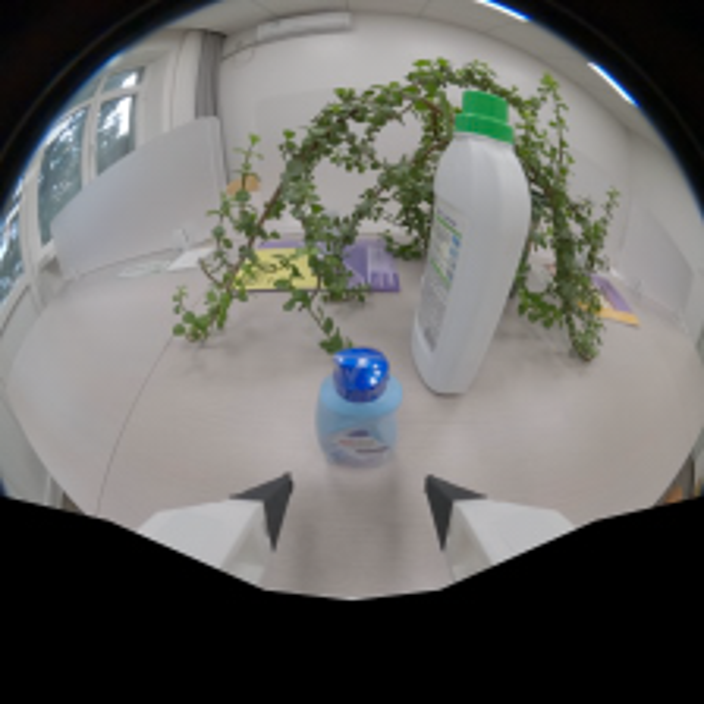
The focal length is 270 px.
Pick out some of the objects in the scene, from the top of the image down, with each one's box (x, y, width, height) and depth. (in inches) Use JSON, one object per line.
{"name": "white bottle", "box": [412, 91, 119, 302], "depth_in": 4.9}
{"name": "yellow and purple paper", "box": [245, 239, 154, 53], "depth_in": 16.5}
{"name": "blue bottle", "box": [317, 349, 85, 119], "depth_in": 5.7}

